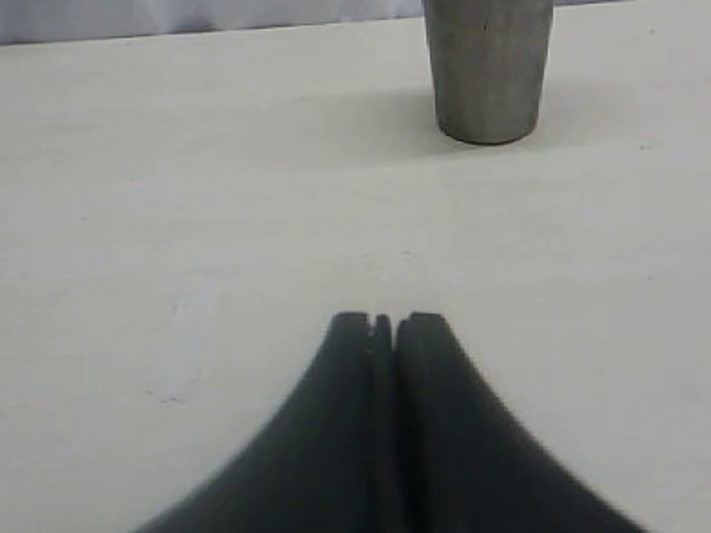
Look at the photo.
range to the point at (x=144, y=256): 45 cm
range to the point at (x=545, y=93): 56 cm
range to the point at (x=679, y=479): 32 cm
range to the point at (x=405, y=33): 64 cm
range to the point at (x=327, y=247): 44 cm
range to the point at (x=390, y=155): 51 cm
